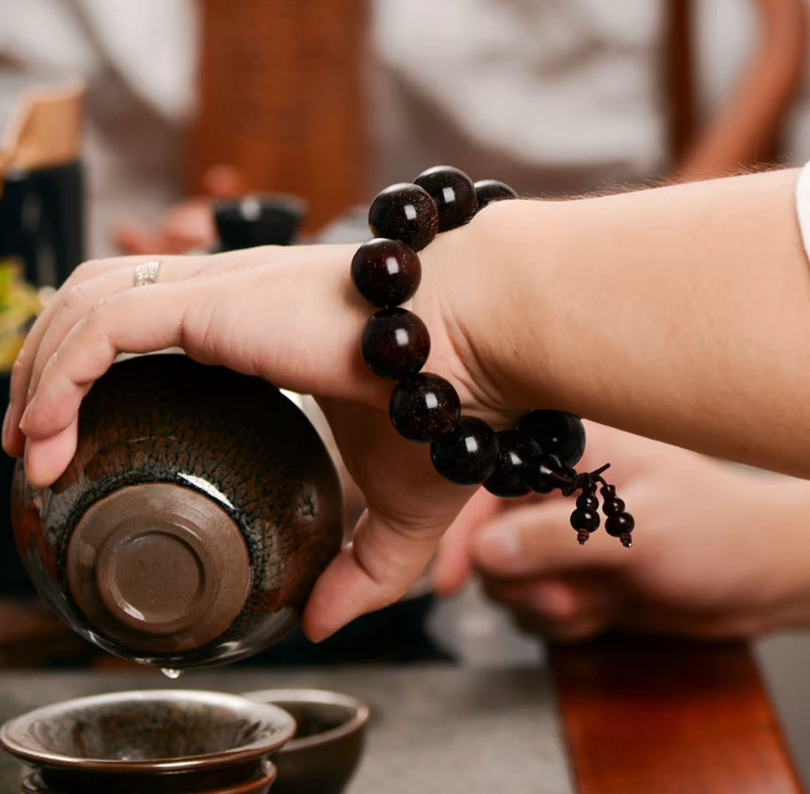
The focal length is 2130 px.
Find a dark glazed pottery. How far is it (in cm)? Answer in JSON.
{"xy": [182, 514], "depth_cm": 62.5}
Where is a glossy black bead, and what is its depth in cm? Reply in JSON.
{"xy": [395, 343], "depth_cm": 60.7}
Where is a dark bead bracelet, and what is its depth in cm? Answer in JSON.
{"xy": [432, 392], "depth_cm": 61.5}
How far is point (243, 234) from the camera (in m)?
0.86
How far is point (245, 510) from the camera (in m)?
0.63
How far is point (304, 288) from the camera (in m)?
0.63
